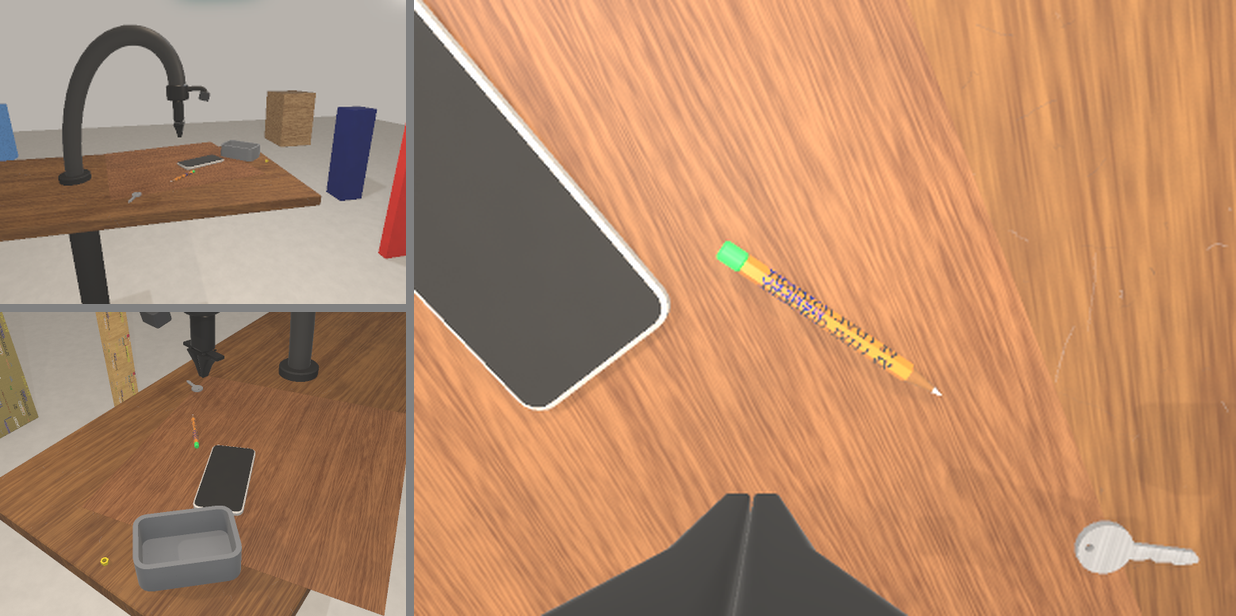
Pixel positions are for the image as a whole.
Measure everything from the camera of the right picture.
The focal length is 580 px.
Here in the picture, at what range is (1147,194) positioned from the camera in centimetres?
23.2

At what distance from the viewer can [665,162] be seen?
8.69 inches

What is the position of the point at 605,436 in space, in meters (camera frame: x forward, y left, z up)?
(0.248, 0.095, -0.055)

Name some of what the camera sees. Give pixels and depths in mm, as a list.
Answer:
- pencil (822,315): 230 mm
- phone (452,190): 212 mm
- key (1121,549): 268 mm

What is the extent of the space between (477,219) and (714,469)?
138mm

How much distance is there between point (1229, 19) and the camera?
217 mm

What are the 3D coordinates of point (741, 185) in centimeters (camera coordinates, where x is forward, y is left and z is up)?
(22.4, 3.3, 4.7)

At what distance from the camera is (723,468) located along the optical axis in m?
0.254

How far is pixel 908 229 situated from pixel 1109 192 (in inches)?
3.14

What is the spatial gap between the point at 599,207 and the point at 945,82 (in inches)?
5.51

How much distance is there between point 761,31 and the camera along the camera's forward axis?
211 millimetres

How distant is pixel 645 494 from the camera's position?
25.6 centimetres

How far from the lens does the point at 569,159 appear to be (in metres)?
0.219

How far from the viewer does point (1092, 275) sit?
23.9 cm
